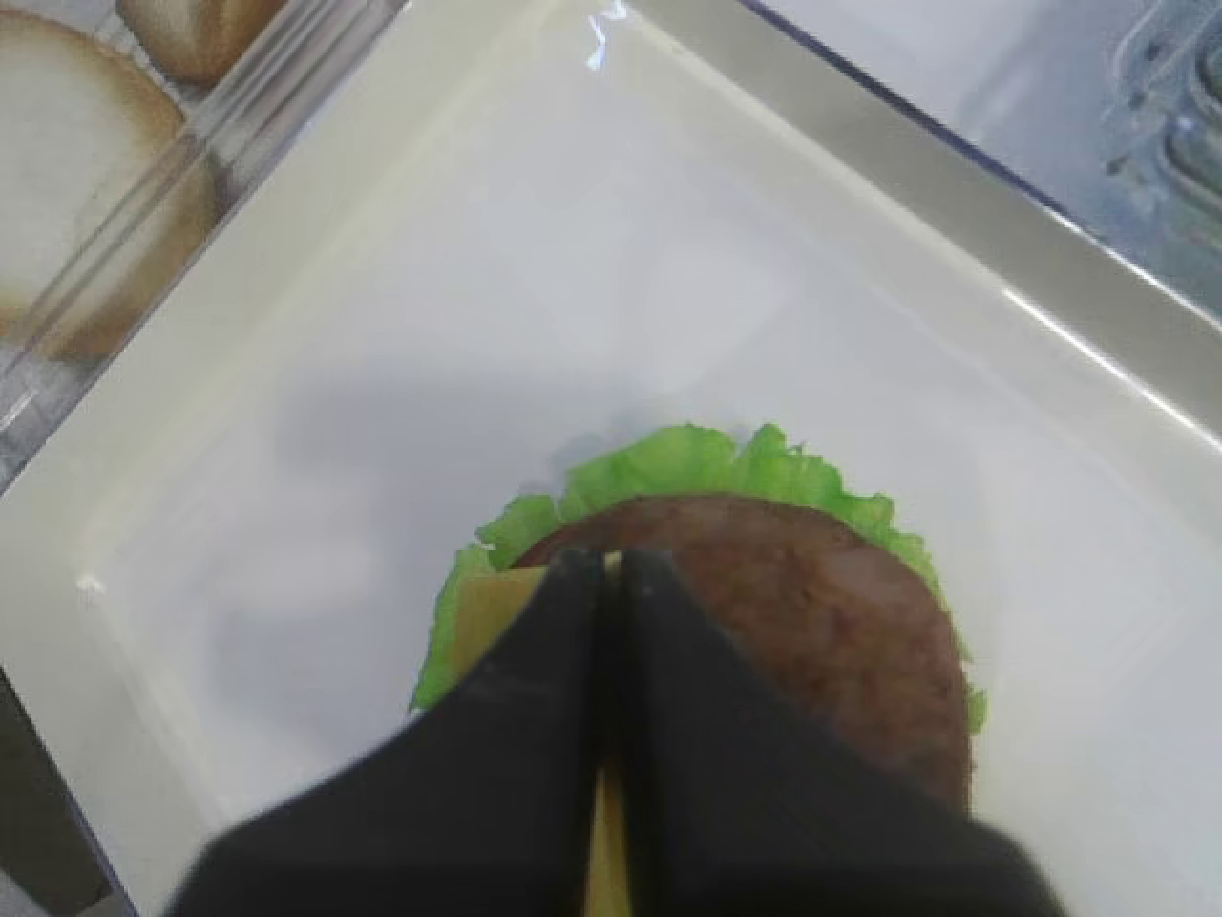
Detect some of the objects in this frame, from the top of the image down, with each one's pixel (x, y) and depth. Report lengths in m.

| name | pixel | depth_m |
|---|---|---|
| clear plastic container | [233, 132] | 0.250 |
| clear plastic container | [1161, 134] | 0.149 |
| white tray | [522, 243] | 0.252 |
| green lettuce leaf | [682, 459] | 0.199 |
| brown burger patty | [850, 633] | 0.162 |

